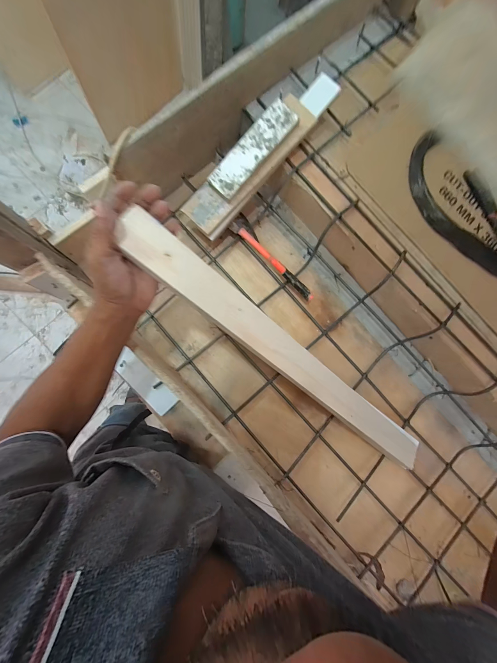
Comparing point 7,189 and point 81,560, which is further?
point 7,189

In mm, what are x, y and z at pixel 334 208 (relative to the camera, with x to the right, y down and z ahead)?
(185, -265, 553)

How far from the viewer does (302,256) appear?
65.0cm

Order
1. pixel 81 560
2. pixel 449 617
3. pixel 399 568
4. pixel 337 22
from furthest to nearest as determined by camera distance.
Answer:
pixel 337 22
pixel 399 568
pixel 449 617
pixel 81 560

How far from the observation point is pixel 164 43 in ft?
3.89

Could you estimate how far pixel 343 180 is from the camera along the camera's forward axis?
56.9 centimetres

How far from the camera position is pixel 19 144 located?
4.279 feet

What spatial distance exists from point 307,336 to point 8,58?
2.07 m

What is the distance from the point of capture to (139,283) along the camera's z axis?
304 millimetres

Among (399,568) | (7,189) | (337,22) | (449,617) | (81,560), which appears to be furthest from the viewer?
(7,189)

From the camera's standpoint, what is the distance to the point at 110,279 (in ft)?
0.90

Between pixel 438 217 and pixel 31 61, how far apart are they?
2078 millimetres

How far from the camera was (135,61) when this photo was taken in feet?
3.82

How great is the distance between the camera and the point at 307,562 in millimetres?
267

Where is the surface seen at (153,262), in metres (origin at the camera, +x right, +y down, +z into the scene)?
(-0.110, -0.079, 0.296)

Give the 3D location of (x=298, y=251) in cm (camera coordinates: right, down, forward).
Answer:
(12.8, -20.5, 65.7)

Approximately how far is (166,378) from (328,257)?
49.1 centimetres

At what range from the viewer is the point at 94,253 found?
26.0 cm

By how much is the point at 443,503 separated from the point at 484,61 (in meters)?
0.79

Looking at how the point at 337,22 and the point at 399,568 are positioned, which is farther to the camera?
the point at 337,22

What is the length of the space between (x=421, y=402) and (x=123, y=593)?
2.244 feet

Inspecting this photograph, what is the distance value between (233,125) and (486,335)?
73.5 cm
